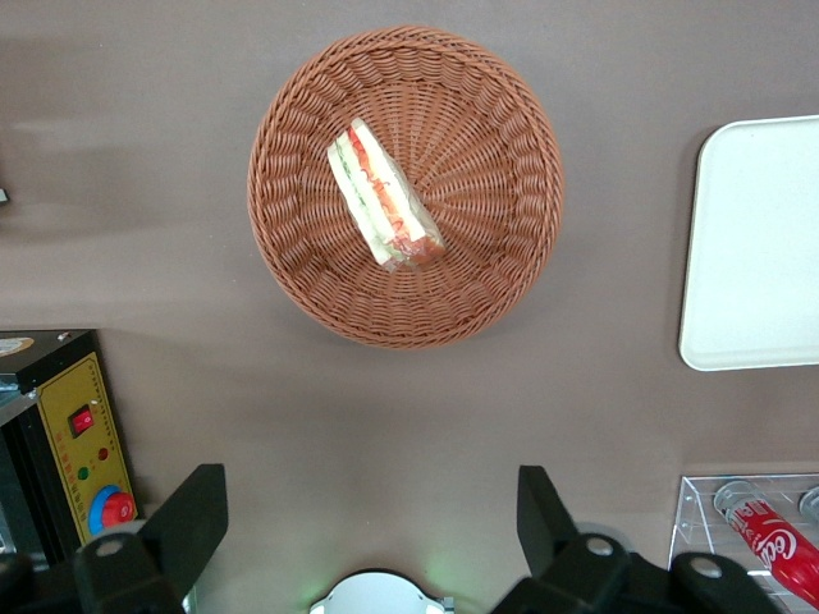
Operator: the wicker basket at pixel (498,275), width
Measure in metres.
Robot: 0.290 metres.
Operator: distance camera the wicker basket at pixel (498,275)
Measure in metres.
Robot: 0.506 metres.
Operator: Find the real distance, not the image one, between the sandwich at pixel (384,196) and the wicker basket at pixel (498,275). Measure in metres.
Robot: 0.156 metres.
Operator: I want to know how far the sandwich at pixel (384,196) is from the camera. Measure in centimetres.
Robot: 41.4 centimetres.
